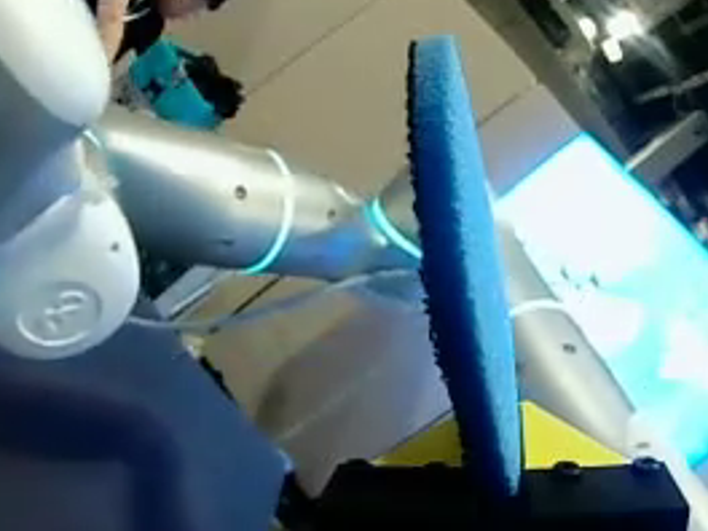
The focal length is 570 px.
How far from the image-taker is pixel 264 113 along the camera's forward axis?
7.591 feet

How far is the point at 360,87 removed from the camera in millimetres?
2238

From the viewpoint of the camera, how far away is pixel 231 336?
226.8cm

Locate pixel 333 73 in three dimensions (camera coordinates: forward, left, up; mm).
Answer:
(2269, 105, 782)

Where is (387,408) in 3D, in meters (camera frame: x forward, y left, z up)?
(2.160, -0.111, -0.555)

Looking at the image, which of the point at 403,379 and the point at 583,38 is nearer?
the point at 403,379

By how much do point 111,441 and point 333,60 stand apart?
75.79 inches

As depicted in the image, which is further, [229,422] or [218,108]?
[218,108]

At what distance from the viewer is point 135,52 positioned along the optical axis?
70.90 inches

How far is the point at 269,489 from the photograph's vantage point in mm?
953

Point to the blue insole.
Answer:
[465, 258]

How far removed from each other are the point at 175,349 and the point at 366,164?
1370 millimetres

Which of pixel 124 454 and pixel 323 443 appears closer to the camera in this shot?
pixel 124 454

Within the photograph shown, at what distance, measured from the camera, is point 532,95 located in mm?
2029

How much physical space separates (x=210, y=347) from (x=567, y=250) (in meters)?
1.452

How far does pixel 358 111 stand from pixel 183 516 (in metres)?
1.808

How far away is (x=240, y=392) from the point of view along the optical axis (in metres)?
2.255

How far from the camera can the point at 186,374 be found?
3.216ft
